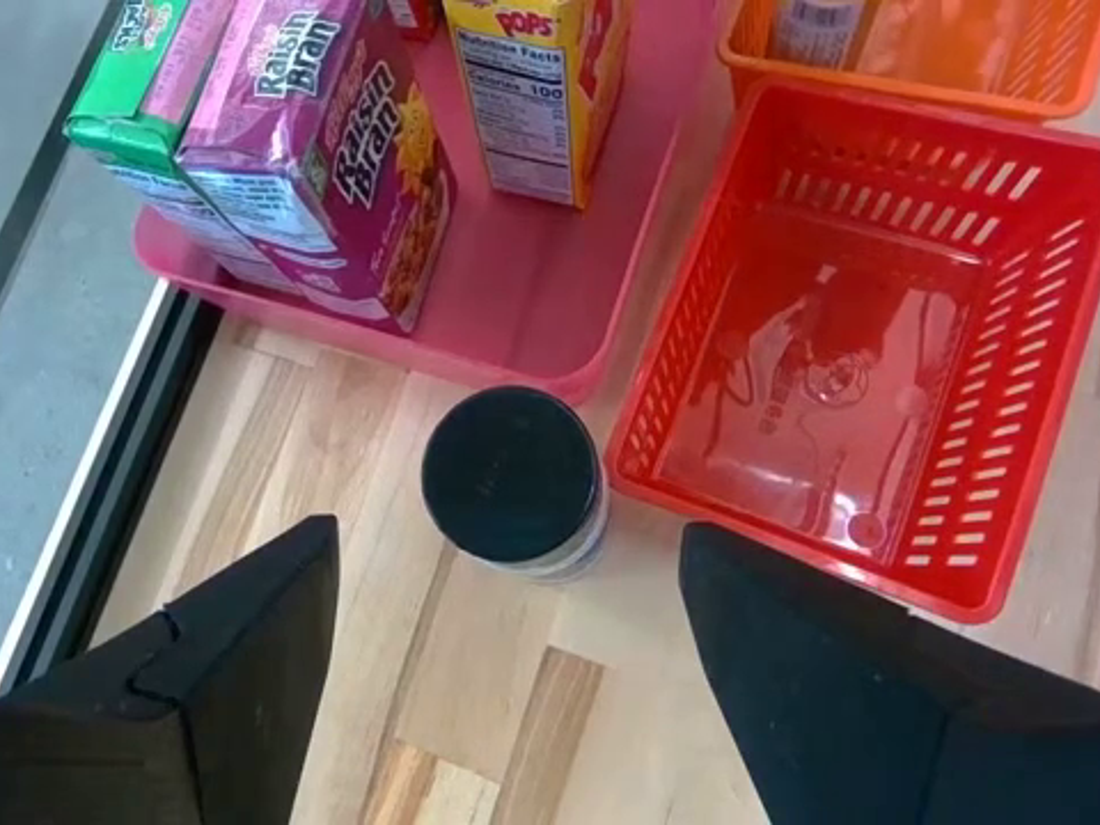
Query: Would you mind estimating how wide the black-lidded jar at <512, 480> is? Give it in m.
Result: I'd estimate 0.046 meters.
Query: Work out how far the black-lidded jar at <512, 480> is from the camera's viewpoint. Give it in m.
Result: Its depth is about 0.182 meters.
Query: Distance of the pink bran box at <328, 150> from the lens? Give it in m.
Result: Depth: 0.217 meters.
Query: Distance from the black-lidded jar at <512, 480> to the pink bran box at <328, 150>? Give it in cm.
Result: Estimated: 11.2 centimeters.
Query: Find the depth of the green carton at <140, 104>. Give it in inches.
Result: 8.6 inches or so.
